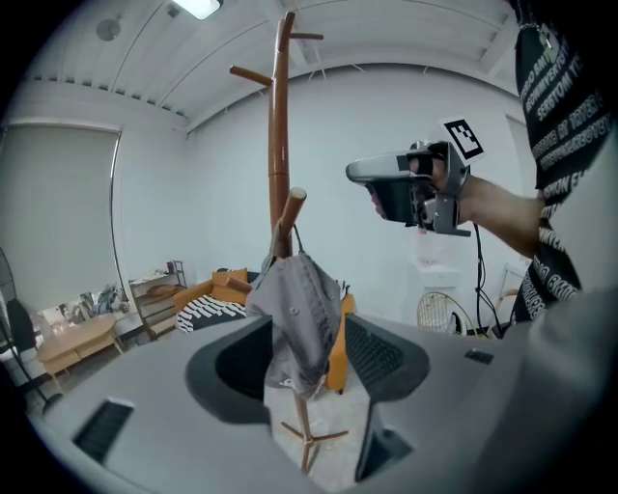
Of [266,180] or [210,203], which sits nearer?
[266,180]

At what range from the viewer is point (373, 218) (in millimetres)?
1115

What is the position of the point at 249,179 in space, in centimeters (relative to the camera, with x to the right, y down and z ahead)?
(-64.9, -72.2, 140.8)

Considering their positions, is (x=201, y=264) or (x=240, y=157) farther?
(x=201, y=264)

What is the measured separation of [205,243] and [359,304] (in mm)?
2017

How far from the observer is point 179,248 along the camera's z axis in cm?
168.2

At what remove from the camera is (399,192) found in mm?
174

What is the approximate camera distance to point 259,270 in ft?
4.980

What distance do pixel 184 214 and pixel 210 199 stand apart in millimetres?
600

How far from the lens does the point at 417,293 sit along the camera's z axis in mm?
923

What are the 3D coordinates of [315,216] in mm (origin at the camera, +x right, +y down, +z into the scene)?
(42, -271, 1257)

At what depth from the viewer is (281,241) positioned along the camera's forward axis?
181mm

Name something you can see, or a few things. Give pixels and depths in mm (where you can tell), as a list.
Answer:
- grey cap [297,310]
- brown coat rack [278,126]: 191 mm

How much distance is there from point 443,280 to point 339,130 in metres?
1.446

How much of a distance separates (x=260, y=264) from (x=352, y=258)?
3.116 feet

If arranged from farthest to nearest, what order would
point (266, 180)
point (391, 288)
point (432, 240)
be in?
point (266, 180)
point (391, 288)
point (432, 240)

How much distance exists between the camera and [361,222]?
3.766ft

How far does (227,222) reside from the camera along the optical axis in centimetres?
156.8
